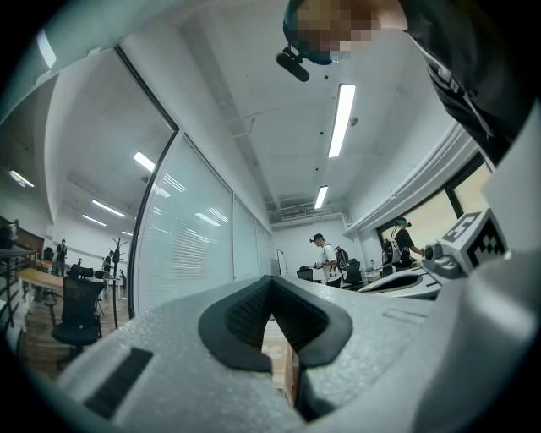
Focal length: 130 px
**How far back from the lens is the point at [236, 210]?**
Roughly 6.2 feet.

**Is the point at [258, 111] nearer to the camera than the point at [205, 103], or the other way round?**
The point at [205, 103].

**Which of the point at [226, 282] and the point at [388, 188] is the camera farther from?**
The point at [388, 188].

**camera to the point at [290, 203] distance pls**
Roughly 14.8 feet.

**What's the range from the camera to the point at [326, 169]?**
Roughly 9.3 feet.

**What's the spatial distance between the point at [258, 111] and the point at [388, 188]?**
Roughly 10.4 feet.

**How much is the distance from the point at [236, 210] to the point at [226, 282]?**
Roughly 3.4 feet.

